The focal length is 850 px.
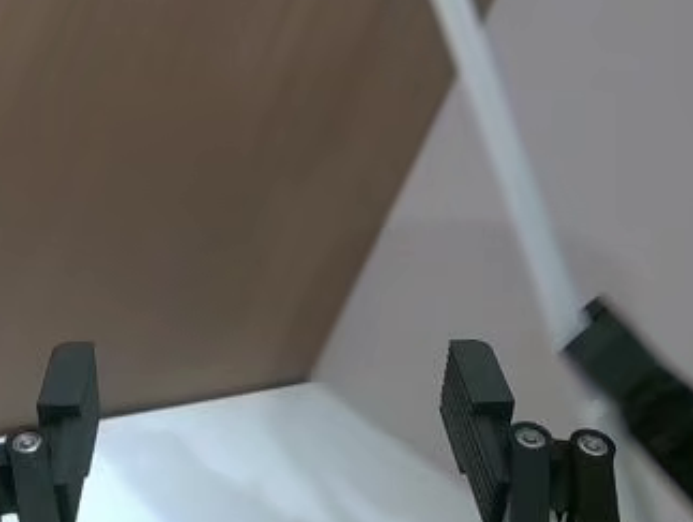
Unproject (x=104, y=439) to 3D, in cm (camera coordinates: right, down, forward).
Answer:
(-17.2, 12.6, 59.0)

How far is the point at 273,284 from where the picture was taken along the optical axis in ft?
2.458

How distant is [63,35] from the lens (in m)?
0.421

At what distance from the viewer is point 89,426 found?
16.2 centimetres

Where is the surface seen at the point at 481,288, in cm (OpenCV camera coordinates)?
(12.5, 2.5, 82.5)

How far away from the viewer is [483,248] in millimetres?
824

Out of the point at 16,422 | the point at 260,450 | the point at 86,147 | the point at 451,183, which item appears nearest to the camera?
the point at 86,147

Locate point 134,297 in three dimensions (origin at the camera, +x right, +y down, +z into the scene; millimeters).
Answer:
(-151, 26, 592)

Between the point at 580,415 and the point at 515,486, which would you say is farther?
the point at 580,415

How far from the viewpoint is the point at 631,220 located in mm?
766

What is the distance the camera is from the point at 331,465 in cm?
75.6

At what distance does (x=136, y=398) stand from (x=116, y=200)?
0.202 metres

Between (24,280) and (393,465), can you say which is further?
(393,465)

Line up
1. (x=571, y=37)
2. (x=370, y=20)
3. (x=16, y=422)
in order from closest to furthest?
1. (x=16, y=422)
2. (x=370, y=20)
3. (x=571, y=37)

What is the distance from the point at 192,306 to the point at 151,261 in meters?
0.082

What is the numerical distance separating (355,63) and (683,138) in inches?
11.38

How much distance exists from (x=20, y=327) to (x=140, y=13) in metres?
0.207

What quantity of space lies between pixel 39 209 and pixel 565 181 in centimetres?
49.1

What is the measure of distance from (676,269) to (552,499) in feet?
2.117

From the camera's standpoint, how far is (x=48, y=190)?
469mm

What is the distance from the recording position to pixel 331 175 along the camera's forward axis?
2.417 feet

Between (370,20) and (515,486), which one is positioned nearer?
(515,486)

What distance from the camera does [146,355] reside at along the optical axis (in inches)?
25.30
